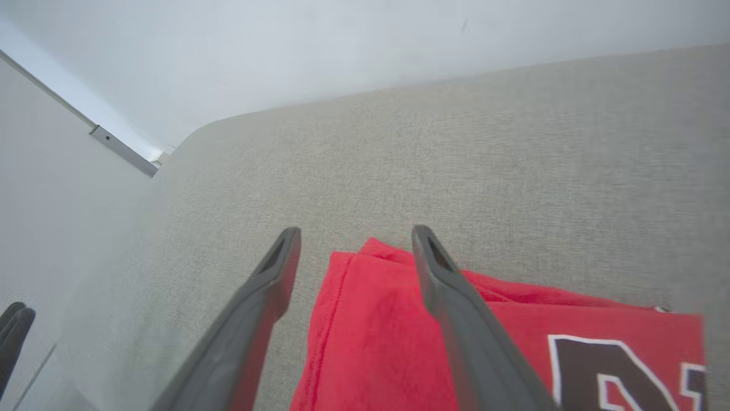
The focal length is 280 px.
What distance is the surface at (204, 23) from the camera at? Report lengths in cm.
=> Roughly 55.3 cm.
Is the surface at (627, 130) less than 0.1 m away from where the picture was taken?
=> No.
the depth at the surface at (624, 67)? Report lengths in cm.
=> The surface at (624, 67) sits about 26.6 cm away.
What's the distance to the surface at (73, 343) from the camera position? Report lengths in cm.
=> 36.1 cm, roughly.
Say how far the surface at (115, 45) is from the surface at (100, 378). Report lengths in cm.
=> About 78.3 cm apart.
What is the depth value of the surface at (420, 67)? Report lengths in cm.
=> About 51.2 cm.
